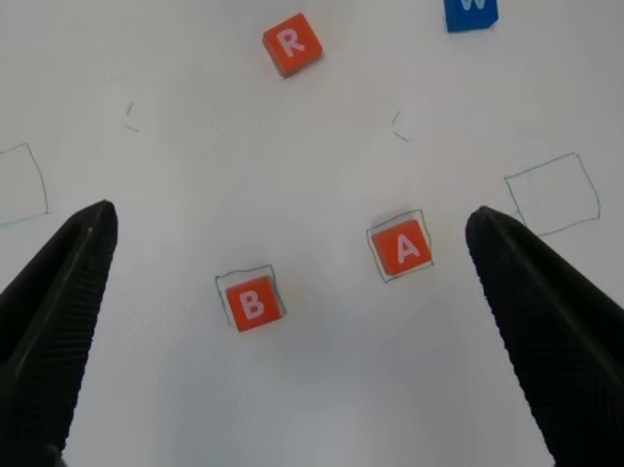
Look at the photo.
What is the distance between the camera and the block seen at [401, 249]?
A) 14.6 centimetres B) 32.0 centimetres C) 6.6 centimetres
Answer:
B
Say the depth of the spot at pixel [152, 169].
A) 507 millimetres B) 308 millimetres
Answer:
B
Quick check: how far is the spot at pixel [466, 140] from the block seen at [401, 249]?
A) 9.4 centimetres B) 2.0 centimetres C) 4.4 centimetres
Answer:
A
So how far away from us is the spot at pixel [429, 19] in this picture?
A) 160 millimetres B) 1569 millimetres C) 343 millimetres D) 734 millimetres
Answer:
C
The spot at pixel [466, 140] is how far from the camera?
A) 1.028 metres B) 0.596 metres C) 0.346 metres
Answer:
C
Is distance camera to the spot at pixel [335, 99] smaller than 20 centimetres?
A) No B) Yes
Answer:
A
